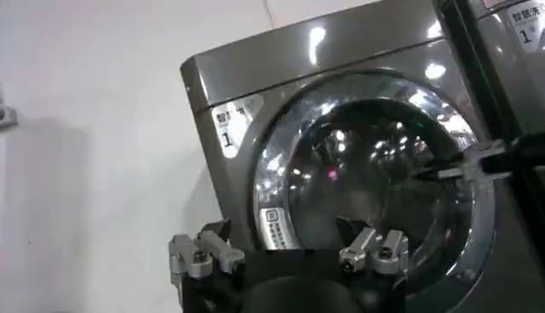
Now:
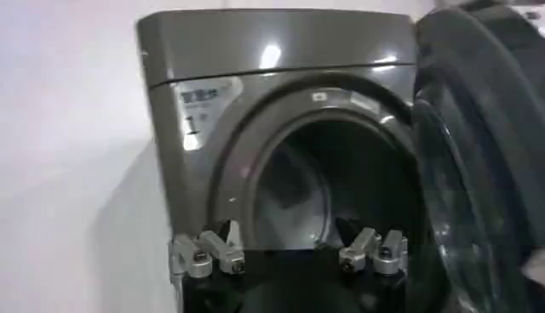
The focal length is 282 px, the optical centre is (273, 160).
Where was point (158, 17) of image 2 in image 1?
[195, 59]
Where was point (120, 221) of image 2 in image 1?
[202, 212]
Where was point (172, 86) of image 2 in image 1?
[210, 110]
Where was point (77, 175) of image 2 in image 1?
[167, 179]
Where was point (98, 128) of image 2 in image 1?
[176, 139]
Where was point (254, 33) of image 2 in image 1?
[269, 52]
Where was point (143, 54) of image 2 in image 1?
[187, 89]
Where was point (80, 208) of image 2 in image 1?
[173, 204]
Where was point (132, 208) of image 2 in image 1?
[210, 201]
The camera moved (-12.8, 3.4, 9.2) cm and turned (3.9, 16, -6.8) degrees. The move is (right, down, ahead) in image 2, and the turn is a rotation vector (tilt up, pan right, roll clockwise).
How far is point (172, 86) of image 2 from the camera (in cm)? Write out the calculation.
Same point in image 1: (210, 110)
Lens distortion: small
Without the rotation = (210, 110) rotated by (-3.9, -16, 6.8) degrees = (127, 113)
Shift in x = 127 - 172 = -45 px
Pixels from centre = 127 - 273 = -146 px
Depth = (focal length × move right - pixels from centre × move ahead) / shift = (282 × (-12.8) - (-146) × 9.2) / (-45) = (-3609.6 - (-1343.2)) / (-45) = -2266.4 / (-45) = 50.4 cm
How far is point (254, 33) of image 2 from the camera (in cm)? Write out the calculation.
Same point in image 1: (269, 52)
Lens distortion: small
Without the rotation = (269, 52) rotated by (-3.9, -16, 6.8) degrees = (201, 66)
Shift in x = 201 - 254 = -53 px
Pixels from centre = 201 - 273 = -72 px
Depth = (focal length × move right - pixels from centre × move ahead) / shift = (282 × (-12.8) - (-72) × 9.2) / (-53) = (-3609.6 - (-662.4)) / (-53) = -2947.2 / (-53) = 55.6 cm
